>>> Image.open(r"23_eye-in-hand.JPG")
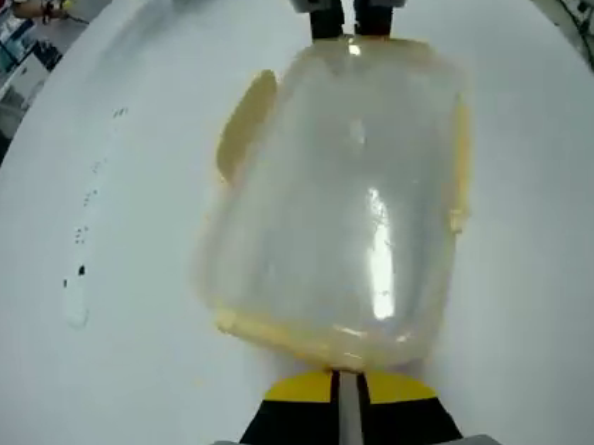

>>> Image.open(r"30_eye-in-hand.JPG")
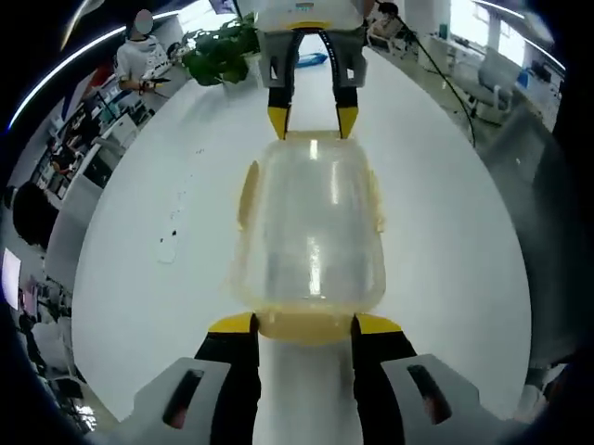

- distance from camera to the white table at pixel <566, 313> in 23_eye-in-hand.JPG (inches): 5
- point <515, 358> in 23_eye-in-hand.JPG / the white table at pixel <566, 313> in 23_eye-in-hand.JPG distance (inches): 2
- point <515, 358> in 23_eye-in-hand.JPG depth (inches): 5
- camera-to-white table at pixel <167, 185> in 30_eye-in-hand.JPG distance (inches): 14
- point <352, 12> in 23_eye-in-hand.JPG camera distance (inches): 12
